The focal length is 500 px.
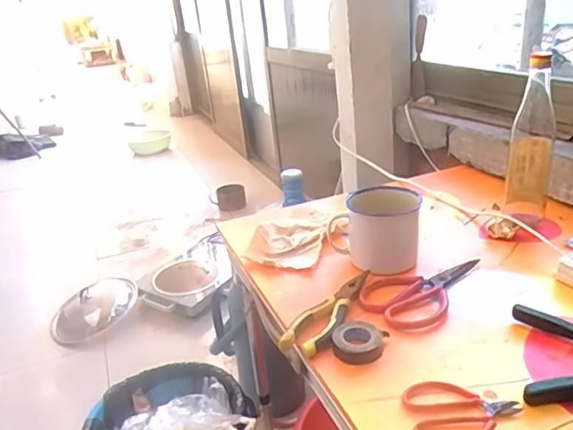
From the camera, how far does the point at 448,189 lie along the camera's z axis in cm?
97.8

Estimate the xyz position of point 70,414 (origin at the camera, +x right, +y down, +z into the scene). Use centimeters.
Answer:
(-60.5, 55.6, 140.0)

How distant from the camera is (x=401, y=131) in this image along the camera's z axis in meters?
1.190

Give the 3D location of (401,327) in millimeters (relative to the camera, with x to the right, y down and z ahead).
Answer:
(135, 132, 589)

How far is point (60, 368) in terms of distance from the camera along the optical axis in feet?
4.763

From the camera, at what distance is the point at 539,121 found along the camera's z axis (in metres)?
0.725

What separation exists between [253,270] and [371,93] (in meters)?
0.587

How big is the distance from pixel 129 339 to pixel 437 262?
113.3 cm

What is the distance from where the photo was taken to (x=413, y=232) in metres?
0.678

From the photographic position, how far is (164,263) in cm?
190.2

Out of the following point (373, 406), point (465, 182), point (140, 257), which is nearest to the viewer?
point (373, 406)

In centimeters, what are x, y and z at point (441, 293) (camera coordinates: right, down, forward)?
(19.5, 9.8, 63.0)

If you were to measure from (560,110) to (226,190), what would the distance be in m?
1.547

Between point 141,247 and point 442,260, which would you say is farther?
point 141,247

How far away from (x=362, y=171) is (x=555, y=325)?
2.457ft

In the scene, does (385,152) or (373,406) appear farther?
(385,152)

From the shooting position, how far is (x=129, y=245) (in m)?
2.059

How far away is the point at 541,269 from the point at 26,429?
1380mm

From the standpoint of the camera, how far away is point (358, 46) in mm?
1086

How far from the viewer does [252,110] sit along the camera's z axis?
2413 millimetres

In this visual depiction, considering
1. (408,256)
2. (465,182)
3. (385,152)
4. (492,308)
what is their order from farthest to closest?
1. (385,152)
2. (465,182)
3. (408,256)
4. (492,308)

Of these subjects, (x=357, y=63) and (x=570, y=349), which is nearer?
(x=570, y=349)

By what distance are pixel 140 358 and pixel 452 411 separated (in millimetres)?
1216
